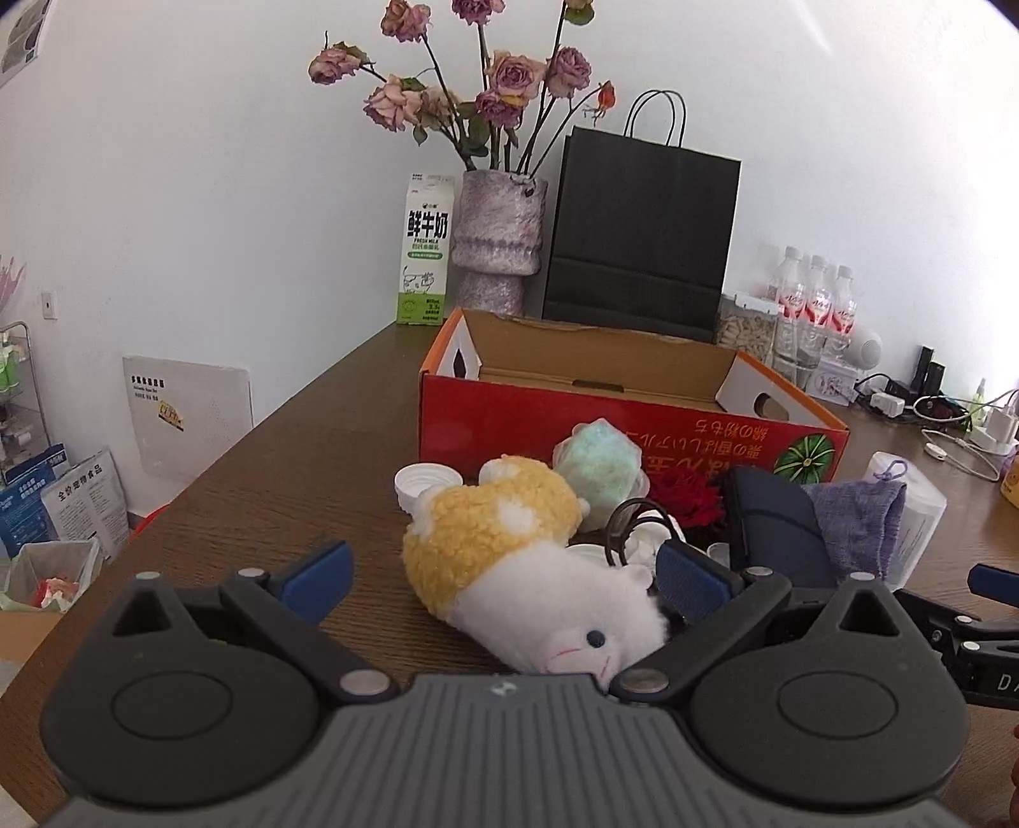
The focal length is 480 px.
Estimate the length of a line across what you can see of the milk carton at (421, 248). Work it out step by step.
Physical size ≈ 6.9 cm
Edges: (402, 247), (449, 251)
Size in pixels = √((449 - 402)² + (251 - 247)²) = 47 px
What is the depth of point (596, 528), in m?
0.271
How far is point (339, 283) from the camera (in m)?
0.791
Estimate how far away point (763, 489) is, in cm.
26.6
